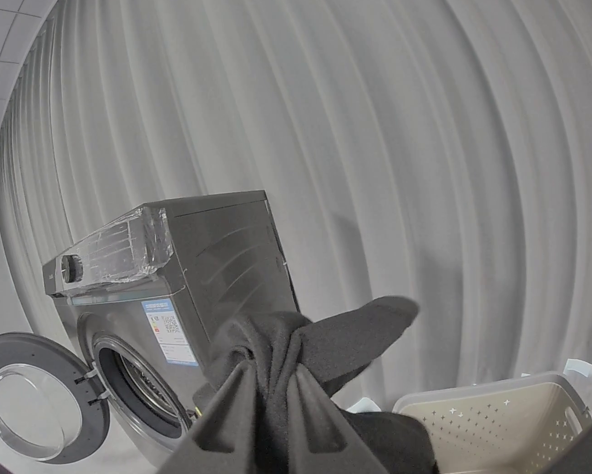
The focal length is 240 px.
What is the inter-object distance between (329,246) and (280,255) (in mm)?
155

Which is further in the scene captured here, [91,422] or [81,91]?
[81,91]

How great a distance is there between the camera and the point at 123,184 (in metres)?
0.862

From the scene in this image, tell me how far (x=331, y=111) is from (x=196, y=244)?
0.446m

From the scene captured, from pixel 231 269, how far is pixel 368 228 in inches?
14.00

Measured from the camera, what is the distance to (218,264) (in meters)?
0.386

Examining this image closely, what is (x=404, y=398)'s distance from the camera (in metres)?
0.417

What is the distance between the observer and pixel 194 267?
1.079 ft

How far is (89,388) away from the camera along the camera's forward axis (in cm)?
43.2

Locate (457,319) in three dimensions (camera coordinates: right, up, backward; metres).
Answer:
(0.445, -0.222, -0.566)

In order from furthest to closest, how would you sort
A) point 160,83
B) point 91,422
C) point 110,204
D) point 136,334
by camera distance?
point 110,204 > point 160,83 > point 91,422 > point 136,334

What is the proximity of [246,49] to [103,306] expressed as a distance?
76.5cm

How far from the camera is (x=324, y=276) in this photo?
702mm

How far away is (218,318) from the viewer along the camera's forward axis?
35.0 centimetres

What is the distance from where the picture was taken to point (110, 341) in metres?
0.386

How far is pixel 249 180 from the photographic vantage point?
706 millimetres

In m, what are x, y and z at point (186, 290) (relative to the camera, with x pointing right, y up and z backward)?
(-0.151, -0.076, -0.302)

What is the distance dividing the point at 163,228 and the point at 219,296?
146 millimetres

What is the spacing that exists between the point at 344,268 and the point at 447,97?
0.531m

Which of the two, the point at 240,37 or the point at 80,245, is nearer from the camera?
the point at 80,245

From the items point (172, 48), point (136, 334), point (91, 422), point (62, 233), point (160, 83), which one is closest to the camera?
point (136, 334)

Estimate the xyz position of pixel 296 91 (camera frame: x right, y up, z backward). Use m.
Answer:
(0.010, 0.408, -0.603)
